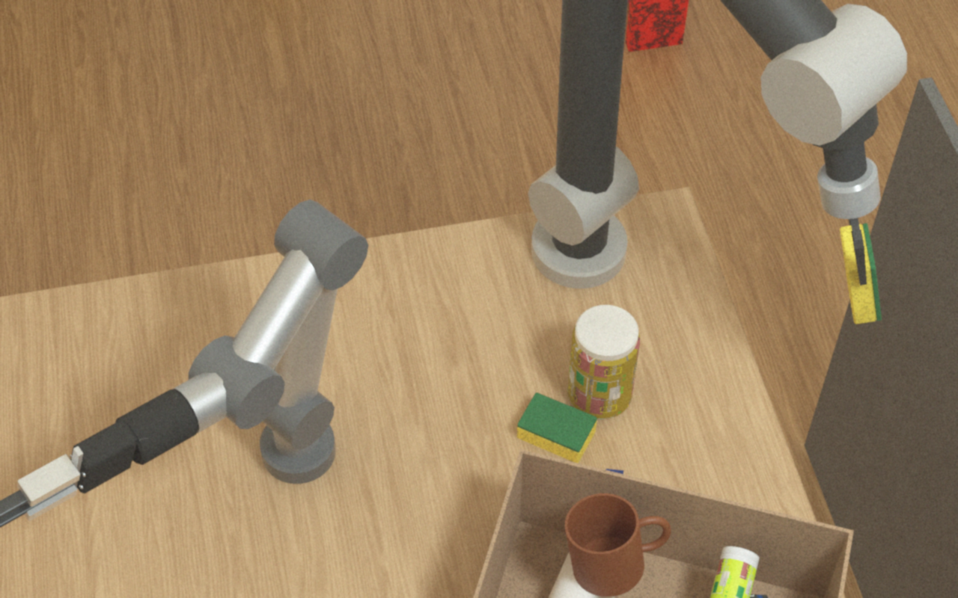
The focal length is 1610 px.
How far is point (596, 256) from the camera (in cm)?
227.4
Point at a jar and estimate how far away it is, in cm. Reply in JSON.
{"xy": [603, 361], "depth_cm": 204.3}
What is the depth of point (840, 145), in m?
1.700
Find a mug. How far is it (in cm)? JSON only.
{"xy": [605, 533], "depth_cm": 194.6}
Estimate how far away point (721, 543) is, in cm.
195.8
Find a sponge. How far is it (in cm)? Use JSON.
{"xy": [859, 293], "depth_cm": 185.6}
